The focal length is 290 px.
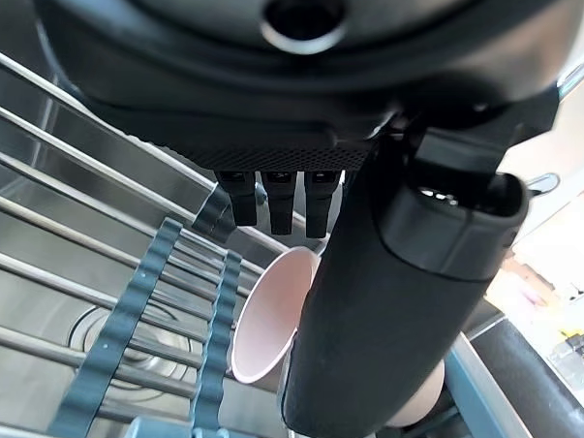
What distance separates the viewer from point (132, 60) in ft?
0.141

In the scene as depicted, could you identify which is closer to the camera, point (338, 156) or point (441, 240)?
point (441, 240)

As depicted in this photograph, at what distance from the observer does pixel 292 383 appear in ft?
0.280

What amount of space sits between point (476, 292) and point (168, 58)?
0.066 meters

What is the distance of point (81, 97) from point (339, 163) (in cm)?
5.7

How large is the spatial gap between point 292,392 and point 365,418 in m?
0.021

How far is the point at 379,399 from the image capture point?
0.074m

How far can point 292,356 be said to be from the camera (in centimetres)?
8.7

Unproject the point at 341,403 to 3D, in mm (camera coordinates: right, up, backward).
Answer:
(13, -50, -77)

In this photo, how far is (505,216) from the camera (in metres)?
0.050

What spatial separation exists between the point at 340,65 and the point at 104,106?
3.9 centimetres

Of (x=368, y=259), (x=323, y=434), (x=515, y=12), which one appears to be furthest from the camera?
(x=323, y=434)

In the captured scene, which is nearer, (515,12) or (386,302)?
(515,12)

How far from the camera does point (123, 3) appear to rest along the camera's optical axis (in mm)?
39

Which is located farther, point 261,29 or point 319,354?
point 319,354

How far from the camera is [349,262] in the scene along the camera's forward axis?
6.2cm

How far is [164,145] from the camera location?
60 mm

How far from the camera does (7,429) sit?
0.349 ft

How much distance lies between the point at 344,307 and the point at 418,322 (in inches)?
0.62

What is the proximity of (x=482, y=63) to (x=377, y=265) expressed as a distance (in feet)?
0.118

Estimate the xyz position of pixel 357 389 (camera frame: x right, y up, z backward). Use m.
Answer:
(0.017, -0.044, -0.073)

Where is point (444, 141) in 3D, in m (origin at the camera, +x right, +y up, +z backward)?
(0.026, 0.013, -0.050)

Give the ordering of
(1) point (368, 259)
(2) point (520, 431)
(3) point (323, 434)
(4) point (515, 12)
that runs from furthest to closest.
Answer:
(2) point (520, 431) > (3) point (323, 434) > (1) point (368, 259) > (4) point (515, 12)
